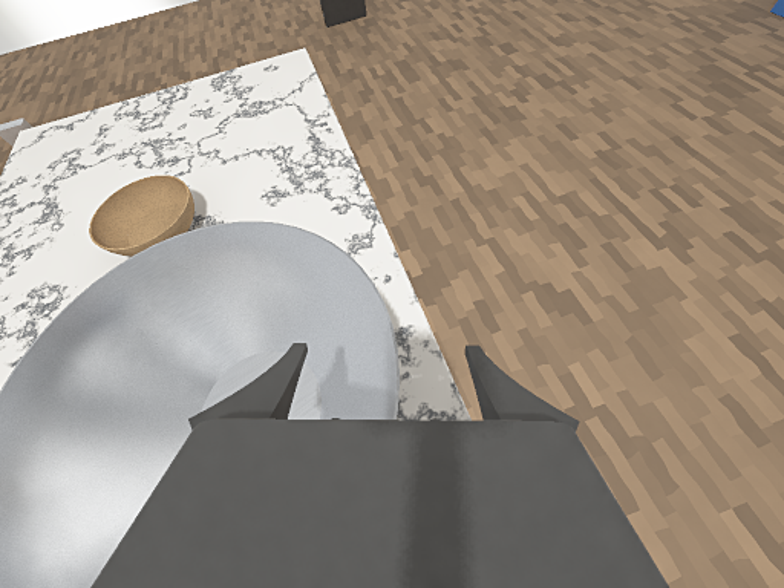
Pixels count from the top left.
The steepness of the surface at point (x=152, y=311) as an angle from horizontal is 55°.
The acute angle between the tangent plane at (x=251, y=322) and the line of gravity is 47°.
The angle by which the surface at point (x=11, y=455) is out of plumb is 24°.
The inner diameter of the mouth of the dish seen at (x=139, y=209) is 112 mm.
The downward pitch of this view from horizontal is 60°.
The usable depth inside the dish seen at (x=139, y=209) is 32 mm.
